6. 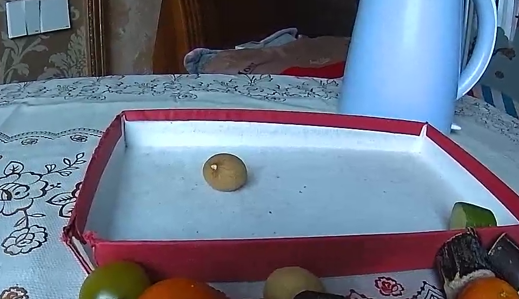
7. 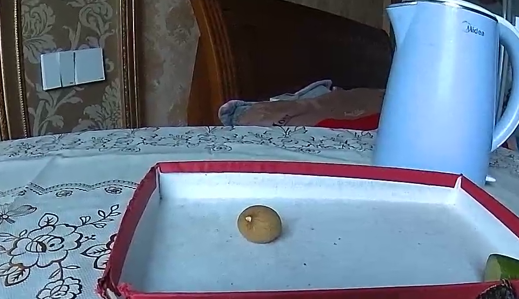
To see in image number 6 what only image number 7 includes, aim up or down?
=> Up.
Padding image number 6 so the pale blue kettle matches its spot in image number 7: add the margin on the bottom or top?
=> Top.
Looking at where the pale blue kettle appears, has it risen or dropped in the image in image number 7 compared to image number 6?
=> Dropped.
